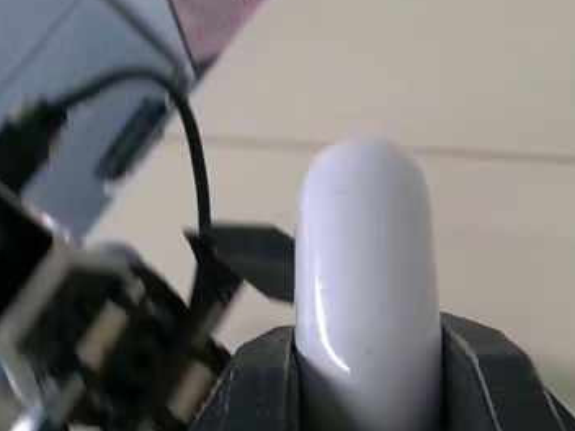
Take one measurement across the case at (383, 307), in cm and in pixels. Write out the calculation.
Physical size: about 2.0 cm
Endpoints: (296, 307), (438, 307)
Size in the image = 438 - 296 = 142 px
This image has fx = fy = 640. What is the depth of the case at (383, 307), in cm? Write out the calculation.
Distance = focal length * physical size / size in the image = 640 * 2.0 / 142 = 9.0 cm
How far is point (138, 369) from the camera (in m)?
0.199
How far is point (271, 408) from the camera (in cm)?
7.0
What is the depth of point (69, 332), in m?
0.190
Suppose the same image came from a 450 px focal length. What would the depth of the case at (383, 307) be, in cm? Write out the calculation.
Distance = focal length * physical size / size in the image = 450 * 2.0 / 142 = 6.3 cm
